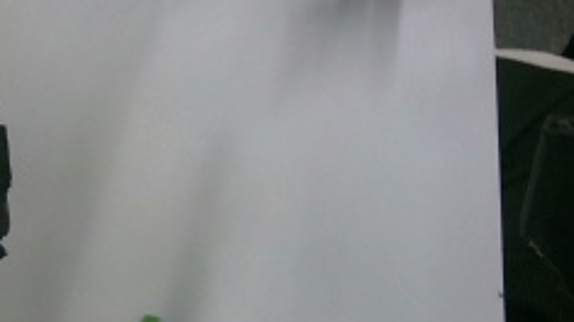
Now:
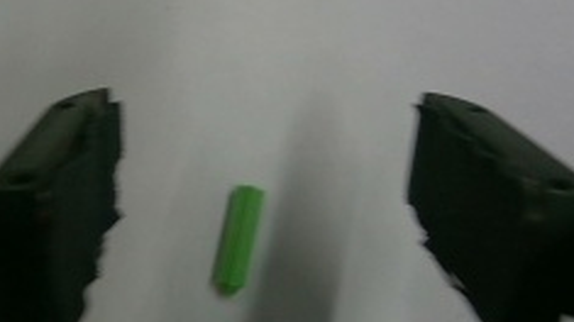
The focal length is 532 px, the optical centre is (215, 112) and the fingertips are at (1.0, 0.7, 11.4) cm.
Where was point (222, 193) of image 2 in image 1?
[138, 318]
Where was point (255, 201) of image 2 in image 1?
out of view
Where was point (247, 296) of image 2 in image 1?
out of view
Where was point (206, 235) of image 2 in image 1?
out of view
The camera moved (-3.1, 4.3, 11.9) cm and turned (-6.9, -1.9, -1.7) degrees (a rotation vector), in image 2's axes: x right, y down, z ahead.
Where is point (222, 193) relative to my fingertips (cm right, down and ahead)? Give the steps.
In image 1: (138, 318)
Lens distortion: small
With the camera's turn undone = (138, 318) rotated by (6.9, 1.9, 1.7) degrees = (154, 245)
Parallax in x = 154 - 222 = -68 px
Pixels from centre = 154 - 215 = -61 px
Depth = (focal length × move right - pixels from centre × move ahead) / parallax = (532 × (-3.1) - (-61) × 11.9) / (-68) = (-1649.2 - (-725.9)) / (-68) = -923.3 / (-68) = 13.6 cm
Right of the camera = (x - centre x) × depth / focal length = (222 - 215) × 13.6 / 532 = 0.2 cm
Down from the camera = (y - centre y) × depth / focal length = (193 - 112) × 13.6 / 532 = 2.1 cm
Offset = (right, down, depth) - fingertips = (0.2, 2.1, 13.6) - (1.0, 0.7, 11.4) = (-0.8, 1.4, 2.2) cm
Between the fingers? no
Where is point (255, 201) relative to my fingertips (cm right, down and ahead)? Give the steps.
In image 1: out of view, so can't triangulate
Depth ≈ 13.0 cm
Right of the camera = (x - centre x) × depth / focal length = (255 - 215) × 13.0 / 532 = 1.0 cm
Down from the camera = (y - centre y) × depth / focal length = (201 - 112) × 13.0 / 532 = 2.2 cm
Offset = (right, down, depth) - fingertips = (1.0, 2.2, 13.0) - (1.0, 0.7, 11.4) = (0.0, 1.5, 1.6) cm
Between the fingers? no
